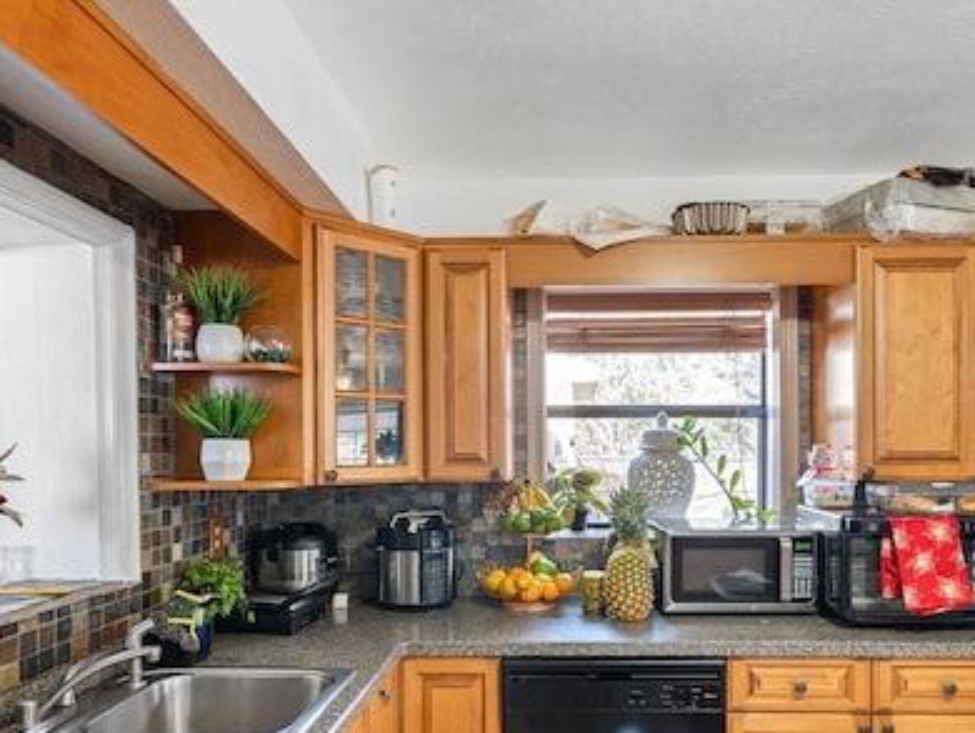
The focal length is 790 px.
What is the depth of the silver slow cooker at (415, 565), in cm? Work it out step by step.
Opposite edges: (415, 509), (415, 609)
True span ≈ 33.4 cm
Span in pixels = 609 - 509 = 100 px
Distance = focal length × true span / span in pixels = 790 × 33.4 / 100 = 263.9 cm
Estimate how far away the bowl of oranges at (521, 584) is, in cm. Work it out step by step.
Opposite edges: (490, 598), (566, 572)
True span ≈ 27.1 cm
Span in pixels = √((566 - 490)² + (598 - 572)²) = 80 px
Distance = focal length × true span / span in pixels = 790 × 27.1 / 80 = 267.6 cm
